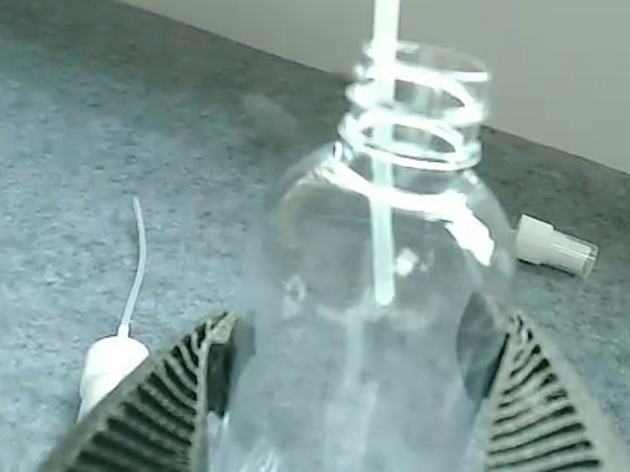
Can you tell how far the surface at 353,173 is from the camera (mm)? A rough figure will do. 92mm
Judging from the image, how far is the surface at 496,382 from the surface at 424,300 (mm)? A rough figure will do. 18mm
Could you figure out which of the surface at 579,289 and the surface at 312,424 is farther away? the surface at 579,289
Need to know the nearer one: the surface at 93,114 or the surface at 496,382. the surface at 496,382
